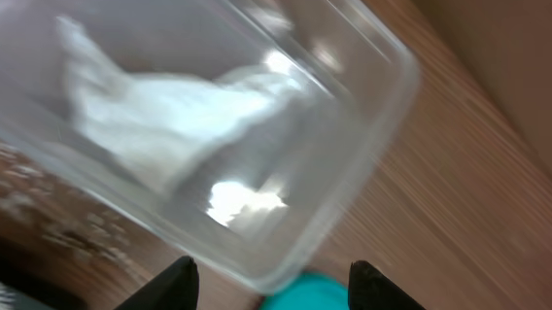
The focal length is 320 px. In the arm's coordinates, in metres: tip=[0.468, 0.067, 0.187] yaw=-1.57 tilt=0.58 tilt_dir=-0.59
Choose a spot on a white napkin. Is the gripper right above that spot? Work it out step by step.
White napkin: pixel (210, 113)
Where the gripper would land: (200, 204)
Offset right in the picture ≈ 0.003 m
Offset up in the picture ≈ 0.073 m
Picture right, in the arm's axes = (cos(yaw), sin(yaw)) = (cos(-1.57), sin(-1.57)) = (0.001, -1.000)
Picture up, in the arm's axes = (-sin(yaw), cos(yaw)) = (1.000, 0.001)
Move = offset right × picture right + offset up × picture up = 0.003 × (0.001, -1.000) + 0.073 × (1.000, 0.001) = (0.073, -0.003) m
New position = tip + move = (0.468, 0.067) + (0.073, -0.003) = (0.541, 0.064) m
Length of the move = √(0.073² + (-0.003)²) = 0.073 m
Lined up (within 0.02 m)? 0.073 ≥ 0.02, so no
